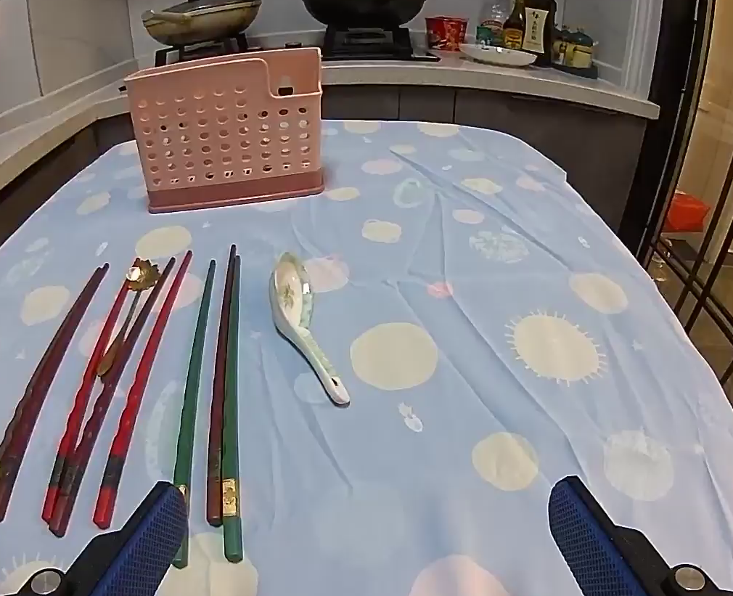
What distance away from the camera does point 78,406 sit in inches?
8.77

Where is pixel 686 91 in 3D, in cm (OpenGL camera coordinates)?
(74.4, 52.6, -78.7)

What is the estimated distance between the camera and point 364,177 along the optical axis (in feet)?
1.572

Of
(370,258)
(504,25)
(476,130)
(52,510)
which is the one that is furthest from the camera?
(504,25)

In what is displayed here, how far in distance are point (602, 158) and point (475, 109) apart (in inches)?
14.02

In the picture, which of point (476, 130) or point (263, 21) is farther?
point (263, 21)

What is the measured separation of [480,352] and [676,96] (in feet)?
3.587

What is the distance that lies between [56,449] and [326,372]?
0.166m

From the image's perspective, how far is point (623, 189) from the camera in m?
1.034

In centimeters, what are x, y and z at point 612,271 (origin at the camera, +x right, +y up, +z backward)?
(21.4, 2.9, -35.2)

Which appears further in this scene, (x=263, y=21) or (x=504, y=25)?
(x=263, y=21)

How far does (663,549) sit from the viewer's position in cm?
15.8

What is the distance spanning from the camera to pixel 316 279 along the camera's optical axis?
1.062ft

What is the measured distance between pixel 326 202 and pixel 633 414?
0.321m

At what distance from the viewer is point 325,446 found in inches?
8.34

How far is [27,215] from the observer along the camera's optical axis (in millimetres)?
622

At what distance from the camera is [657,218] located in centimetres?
98.9

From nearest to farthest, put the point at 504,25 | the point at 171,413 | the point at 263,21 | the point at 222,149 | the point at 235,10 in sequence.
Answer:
the point at 171,413, the point at 222,149, the point at 235,10, the point at 504,25, the point at 263,21

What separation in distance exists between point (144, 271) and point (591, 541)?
0.337 meters

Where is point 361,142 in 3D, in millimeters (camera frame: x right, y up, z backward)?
(-6, 207, -575)

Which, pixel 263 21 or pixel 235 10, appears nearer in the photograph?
pixel 235 10

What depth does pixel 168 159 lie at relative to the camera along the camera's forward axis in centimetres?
39.6

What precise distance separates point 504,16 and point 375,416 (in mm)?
1413
